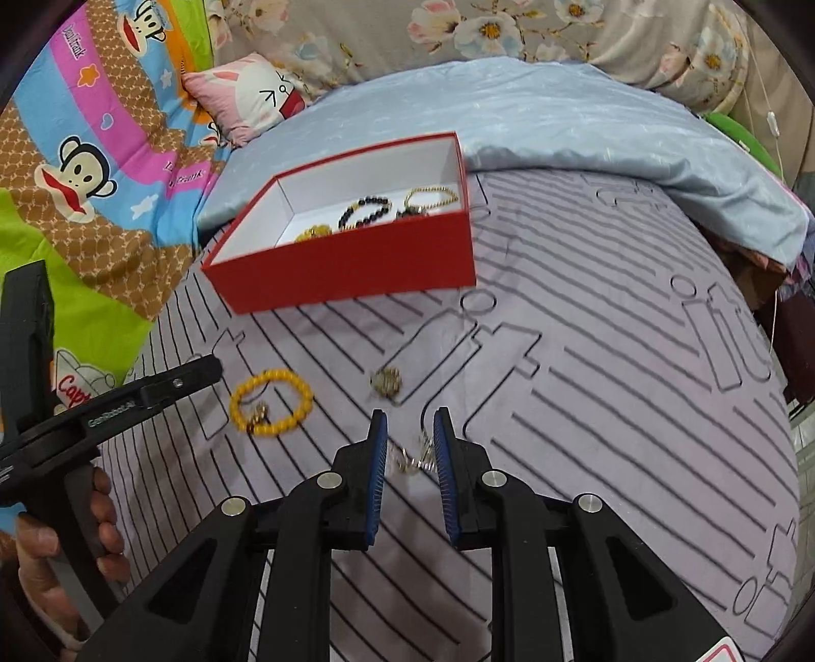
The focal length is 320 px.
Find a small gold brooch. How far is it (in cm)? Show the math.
Location: (386, 382)
Edge pixels: (369, 380), (402, 385)
Span in the image = sqrt((402 - 369)^2 + (385 - 380)^2) = 33 px
Actual span ≈ 2.1 cm
Depth = focal length * actual span / span in the image = 320 * 2.1 / 33 = 20.4 cm
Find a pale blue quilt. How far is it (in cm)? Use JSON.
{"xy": [561, 117], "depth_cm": 35.9}
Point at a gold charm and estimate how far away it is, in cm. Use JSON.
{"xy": [259, 413], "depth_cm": 20.4}
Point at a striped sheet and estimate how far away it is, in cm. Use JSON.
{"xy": [612, 408], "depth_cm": 15.2}
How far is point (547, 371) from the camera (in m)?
0.18
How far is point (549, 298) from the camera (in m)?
0.21
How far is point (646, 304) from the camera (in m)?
0.18
